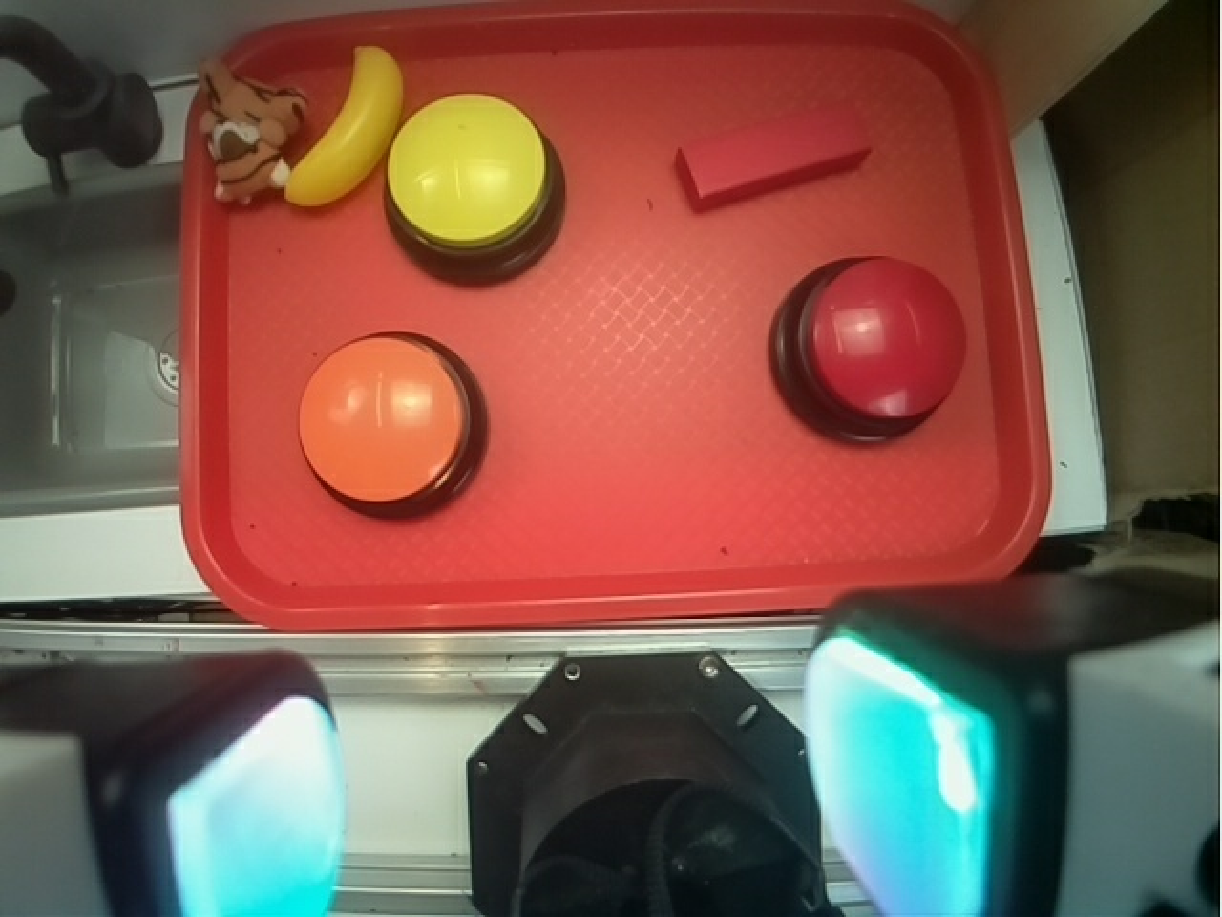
1. Determine the physical width of the orange dome button at 386,423.
74 mm
2. Wider than 10 mm? I mean the small red rectangular block at 772,157.
yes
3. What's the physical length of the small red rectangular block at 772,157?
97 mm
4. The small plush tiger at 243,128 from the red tray at 632,553, distance?
283 mm
